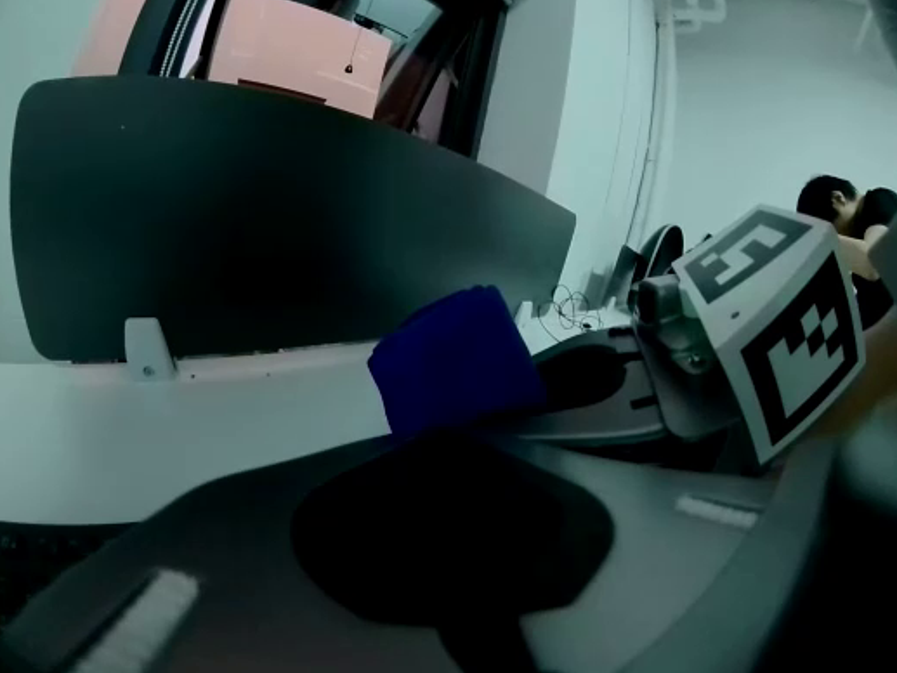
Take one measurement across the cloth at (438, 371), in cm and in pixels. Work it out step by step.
Physical size ≈ 8.6 cm
Edges: (379, 393), (524, 341)
Size in pixels = sqrt((524 - 379)^2 + (393 - 341)^2) = 154 px
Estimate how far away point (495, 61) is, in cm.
59.3
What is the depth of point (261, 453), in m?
0.152
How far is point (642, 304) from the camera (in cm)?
12.1
